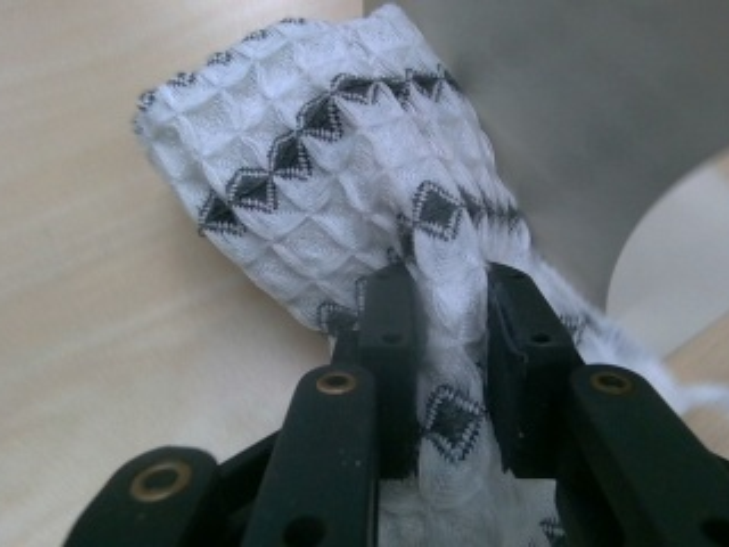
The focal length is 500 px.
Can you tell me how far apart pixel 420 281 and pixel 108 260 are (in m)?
0.098

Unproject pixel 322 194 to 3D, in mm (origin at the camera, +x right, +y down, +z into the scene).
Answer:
(-8, -16, 102)

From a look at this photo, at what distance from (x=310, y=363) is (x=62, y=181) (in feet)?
0.314

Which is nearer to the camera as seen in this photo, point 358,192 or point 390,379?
point 390,379

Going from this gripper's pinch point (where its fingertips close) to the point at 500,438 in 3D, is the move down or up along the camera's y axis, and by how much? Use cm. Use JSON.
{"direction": "down", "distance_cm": 2.1}

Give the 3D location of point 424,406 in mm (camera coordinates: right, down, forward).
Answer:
(11, 24, 87)

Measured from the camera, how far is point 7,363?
0.132 m

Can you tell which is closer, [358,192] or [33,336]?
[358,192]

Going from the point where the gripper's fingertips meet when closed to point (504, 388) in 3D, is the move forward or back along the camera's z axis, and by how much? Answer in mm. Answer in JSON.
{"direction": "back", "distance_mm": 32}

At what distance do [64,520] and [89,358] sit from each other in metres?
0.038

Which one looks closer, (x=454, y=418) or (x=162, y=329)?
(x=454, y=418)

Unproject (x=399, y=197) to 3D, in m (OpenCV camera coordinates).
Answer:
(0.007, -0.014, 0.093)

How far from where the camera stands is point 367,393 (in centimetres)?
6.9

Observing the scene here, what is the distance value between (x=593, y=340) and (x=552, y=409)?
5.1 centimetres

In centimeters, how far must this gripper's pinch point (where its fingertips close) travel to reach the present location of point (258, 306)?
5.5

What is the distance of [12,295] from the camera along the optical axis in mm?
140

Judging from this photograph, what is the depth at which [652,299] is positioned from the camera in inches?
5.67

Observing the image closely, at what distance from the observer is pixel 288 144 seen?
10.2cm

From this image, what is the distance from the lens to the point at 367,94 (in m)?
0.099

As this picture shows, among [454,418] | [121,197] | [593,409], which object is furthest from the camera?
[121,197]

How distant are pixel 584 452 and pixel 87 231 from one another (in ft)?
0.470

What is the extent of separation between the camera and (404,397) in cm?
7.7

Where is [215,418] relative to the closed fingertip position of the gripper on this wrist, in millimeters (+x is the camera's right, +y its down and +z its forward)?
(-55, 29, 15)

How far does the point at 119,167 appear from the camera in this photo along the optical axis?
15.9 centimetres

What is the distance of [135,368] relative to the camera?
0.133 meters

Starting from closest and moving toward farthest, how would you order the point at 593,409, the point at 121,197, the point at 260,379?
1. the point at 593,409
2. the point at 260,379
3. the point at 121,197

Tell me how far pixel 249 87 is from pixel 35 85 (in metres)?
0.110
